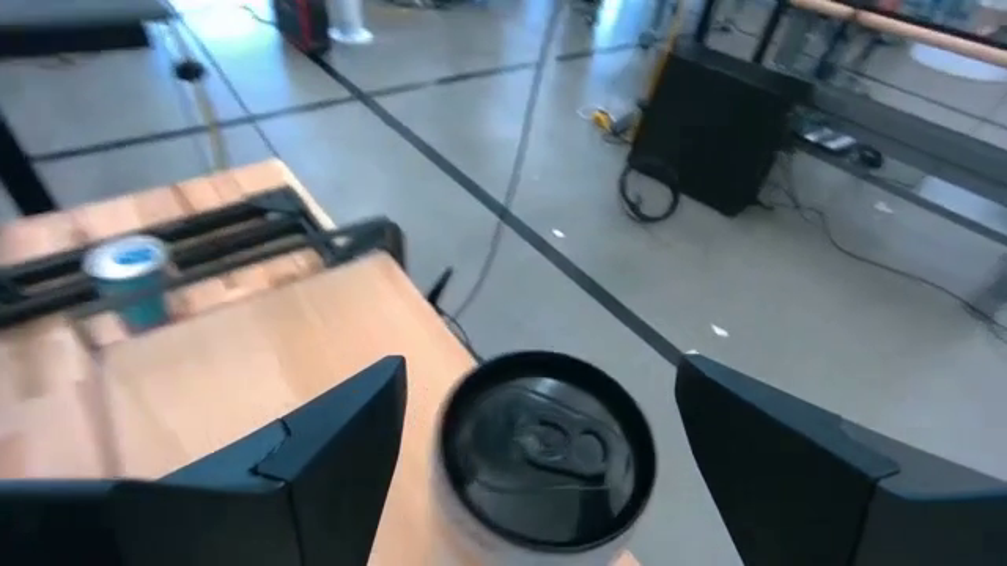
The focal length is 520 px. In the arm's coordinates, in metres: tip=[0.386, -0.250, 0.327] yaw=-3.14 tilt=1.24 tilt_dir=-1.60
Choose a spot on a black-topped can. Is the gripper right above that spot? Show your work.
Black-topped can: pixel (546, 458)
Where the gripper would land: (532, 443)
Gap right in the picture ~ 0.003 m
Gap up in the picture ~ -0.004 m
Picture right, in the arm's axes = (cos(yaw), sin(yaw)) = (cos(-3.14), sin(-3.14)) = (-1.000, -0.002)
Picture up, in the arm's axes = (-sin(yaw), cos(yaw)) = (0.002, -1.000)
Move = gap right * picture right + gap up * picture up = 0.003 * (-1.000, -0.002) + (-0.004) * (0.002, -1.000) = (-0.003, 0.004) m
Goal = tip + move = (0.386, -0.250) + (-0.003, 0.004) = (0.383, -0.246) m
Length of the move = sqrt((-0.003)**2 + 0.004**2) = 0.005 m
Lined up (within 0.02 m)? 0.005 < 0.02, so yes
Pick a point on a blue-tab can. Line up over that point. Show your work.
Blue-tab can: pixel (123, 264)
Where the gripper would land: (532, 443)
Gap right in the picture ~ -0.285 m
Gap up in the picture ~ 0.234 m
Picture right, in the arm's axes = (cos(yaw), sin(yaw)) = (cos(-3.14), sin(-3.14)) = (-1.000, -0.002)
Picture up, in the arm's axes = (-sin(yaw), cos(yaw)) = (0.002, -1.000)
Move = gap right * picture right + gap up * picture up = -0.285 * (-1.000, -0.002) + 0.234 * (0.002, -1.000) = (0.285, -0.233) m
Goal = tip + move = (0.386, -0.250) + (0.285, -0.233) = (0.671, -0.483) m
Length of the move = sqrt(0.285**2 + (-0.233)**2) = 0.368 m
Lined up before moving (within 0.02 m)? 0.368 >= 0.02, so no
